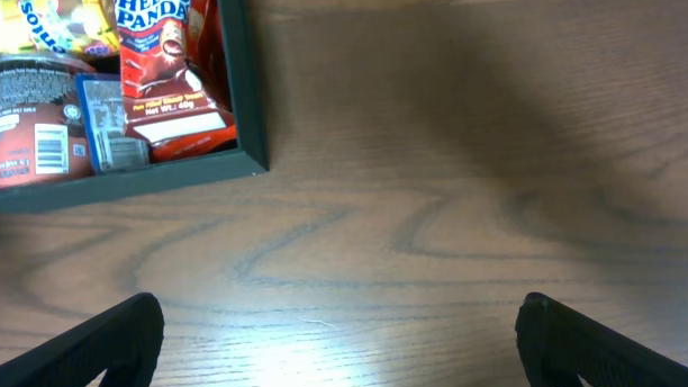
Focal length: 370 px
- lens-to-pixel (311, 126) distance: 12.6 in
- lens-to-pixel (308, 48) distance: 13.0 in
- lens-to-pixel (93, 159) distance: 10.3 in
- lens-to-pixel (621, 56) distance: 13.0 in
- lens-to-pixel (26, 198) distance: 9.8 in
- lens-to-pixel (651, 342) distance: 11.8 in
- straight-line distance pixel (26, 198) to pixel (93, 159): 1.9 in
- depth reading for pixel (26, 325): 11.7 in
